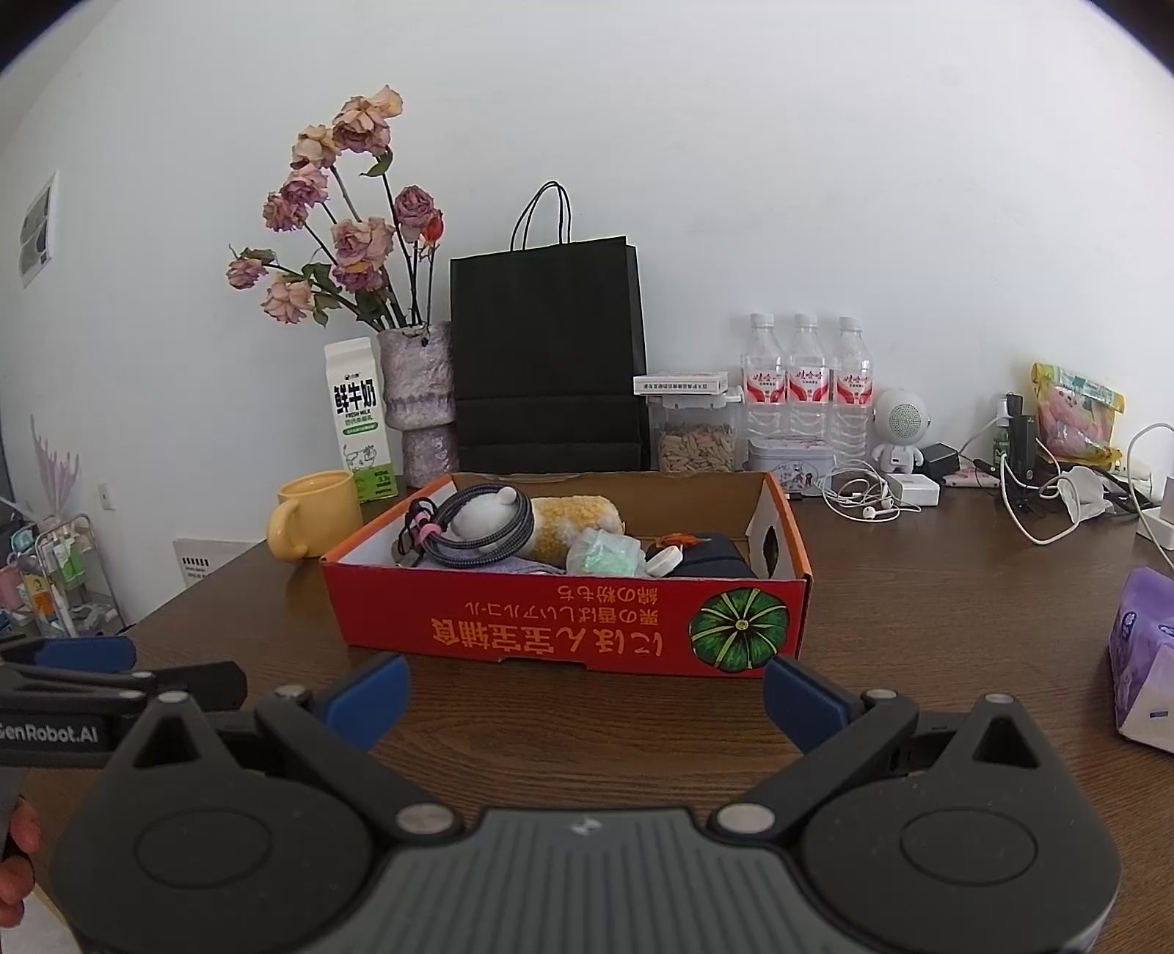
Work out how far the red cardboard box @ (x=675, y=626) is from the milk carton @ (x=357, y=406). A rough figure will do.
582 millimeters

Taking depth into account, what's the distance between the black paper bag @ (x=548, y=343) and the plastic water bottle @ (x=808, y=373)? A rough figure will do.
347 millimeters

